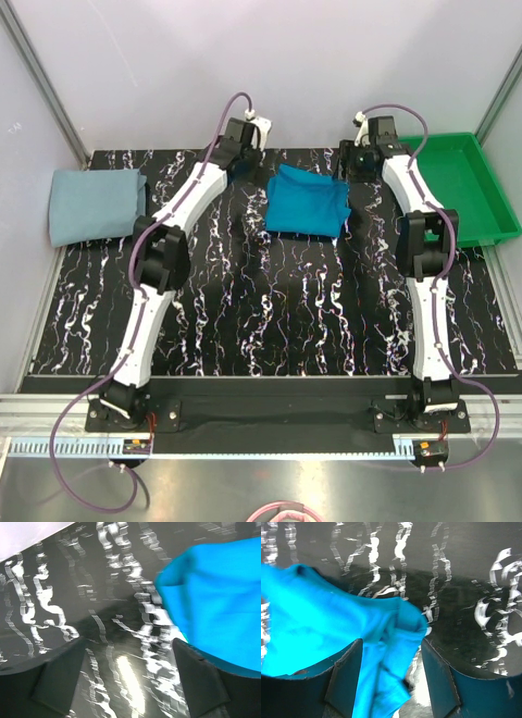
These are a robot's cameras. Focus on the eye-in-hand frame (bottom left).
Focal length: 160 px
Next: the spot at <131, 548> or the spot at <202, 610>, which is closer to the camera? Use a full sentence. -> Of the two, the spot at <131, 548> and the spot at <202, 610>, the one nearest the camera is the spot at <202, 610>.
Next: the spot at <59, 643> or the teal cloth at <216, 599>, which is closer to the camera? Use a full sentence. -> Of the two, the spot at <59, 643> and the teal cloth at <216, 599>, the one nearest the camera is the teal cloth at <216, 599>.
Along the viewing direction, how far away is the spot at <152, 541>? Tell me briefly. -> The spot at <152, 541> is at a depth of 221 mm.
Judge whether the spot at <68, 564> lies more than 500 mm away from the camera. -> No.
